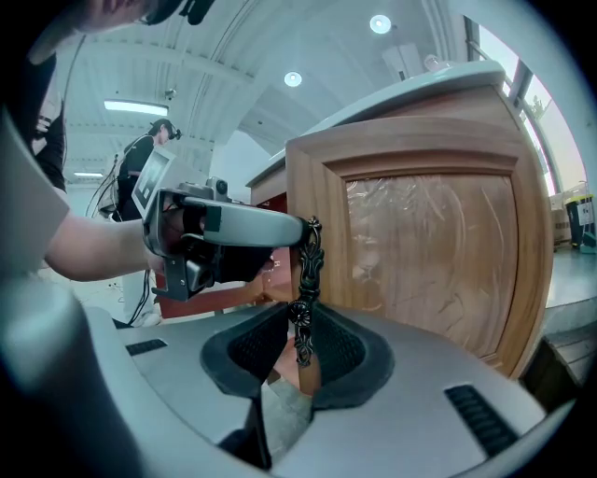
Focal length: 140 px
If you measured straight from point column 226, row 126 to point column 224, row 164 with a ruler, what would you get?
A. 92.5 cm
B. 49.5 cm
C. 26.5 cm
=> A. 92.5 cm
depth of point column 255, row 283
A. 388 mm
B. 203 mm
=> A. 388 mm
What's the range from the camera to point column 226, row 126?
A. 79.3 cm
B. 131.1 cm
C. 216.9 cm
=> C. 216.9 cm
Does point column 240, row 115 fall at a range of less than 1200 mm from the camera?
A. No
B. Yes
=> A. No
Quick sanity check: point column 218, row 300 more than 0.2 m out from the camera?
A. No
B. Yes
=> B. Yes
